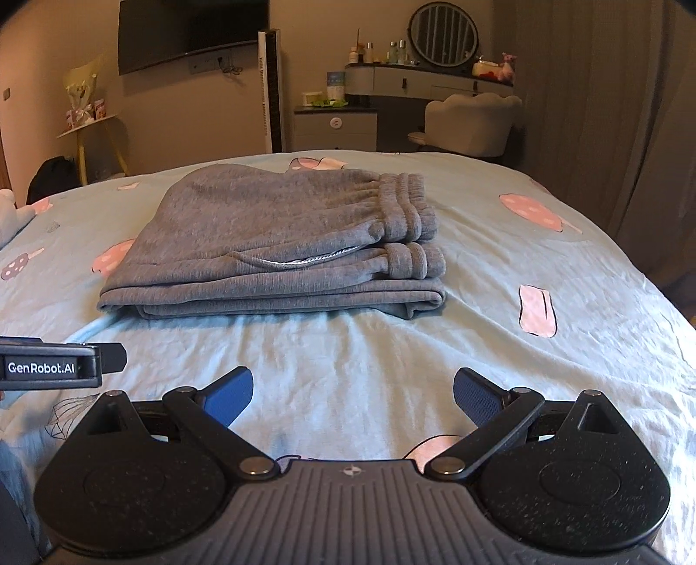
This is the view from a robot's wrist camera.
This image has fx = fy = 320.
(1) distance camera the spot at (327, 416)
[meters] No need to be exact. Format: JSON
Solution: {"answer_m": 0.20}
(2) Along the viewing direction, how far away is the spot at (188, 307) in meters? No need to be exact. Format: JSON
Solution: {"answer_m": 0.27}
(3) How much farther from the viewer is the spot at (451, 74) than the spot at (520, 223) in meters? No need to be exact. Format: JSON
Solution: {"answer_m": 0.85}
